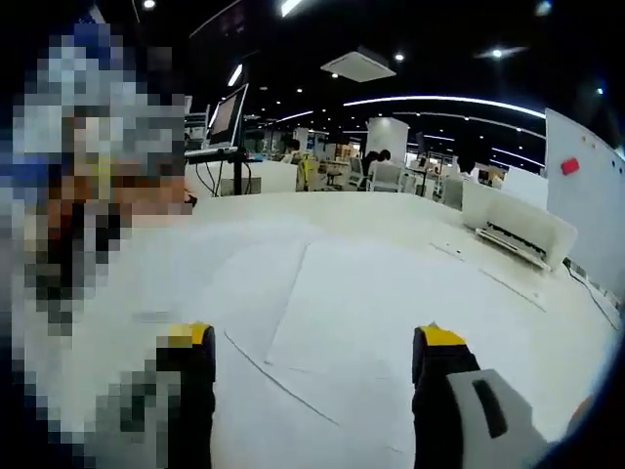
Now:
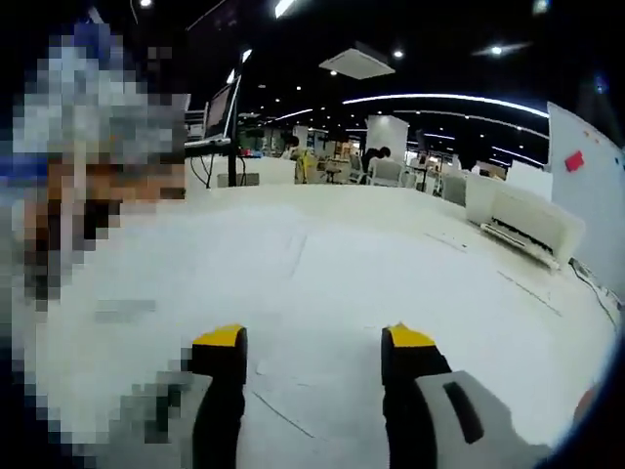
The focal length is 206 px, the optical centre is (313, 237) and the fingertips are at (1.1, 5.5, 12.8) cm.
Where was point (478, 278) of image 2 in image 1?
[469, 282]
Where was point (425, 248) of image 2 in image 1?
[423, 256]
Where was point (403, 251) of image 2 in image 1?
[404, 259]
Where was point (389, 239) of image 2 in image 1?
[391, 248]
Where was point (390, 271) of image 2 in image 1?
[392, 277]
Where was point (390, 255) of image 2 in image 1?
[392, 263]
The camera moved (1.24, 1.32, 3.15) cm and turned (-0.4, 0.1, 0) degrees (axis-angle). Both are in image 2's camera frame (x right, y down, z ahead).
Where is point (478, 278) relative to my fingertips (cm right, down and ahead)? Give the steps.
In image 1: (469, 282)
Lens distortion: too large to triangulate
Estimated depth: about 19.7 cm
Right of the camera: about 21.0 cm
Down from the camera: about 5.4 cm
Offset = (right, down, depth) - fingertips = (21.0, 5.4, 19.7) - (1.1, 5.5, 12.8) = (19.9, -0.1, 6.9) cm
Between the fingers? no
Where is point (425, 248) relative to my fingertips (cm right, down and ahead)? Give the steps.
In image 1: (423, 256)
Lens distortion: too large to triangulate
Estimated depth: about 27.1 cm
Right of the camera: about 16.4 cm
Down from the camera: about 1.7 cm
Offset = (right, down, depth) - fingertips = (16.4, 1.7, 27.1) - (1.1, 5.5, 12.8) = (15.3, -3.8, 14.3) cm
Between the fingers? no
